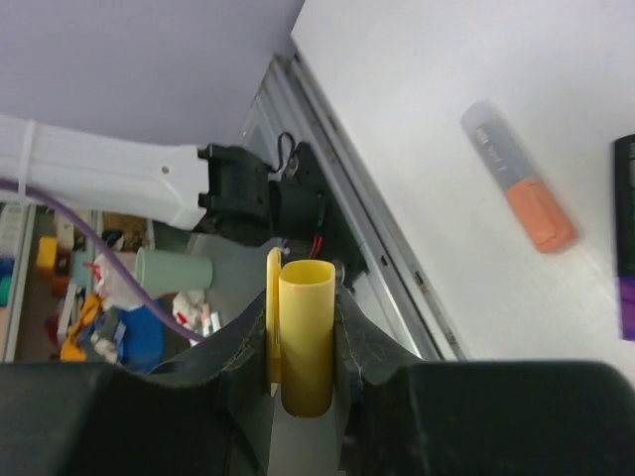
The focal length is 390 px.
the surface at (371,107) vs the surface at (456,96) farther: surface at (371,107)
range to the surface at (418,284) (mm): 324
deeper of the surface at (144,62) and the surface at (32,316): surface at (32,316)
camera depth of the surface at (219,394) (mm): 64
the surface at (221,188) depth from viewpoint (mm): 354
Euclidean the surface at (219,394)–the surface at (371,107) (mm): 367
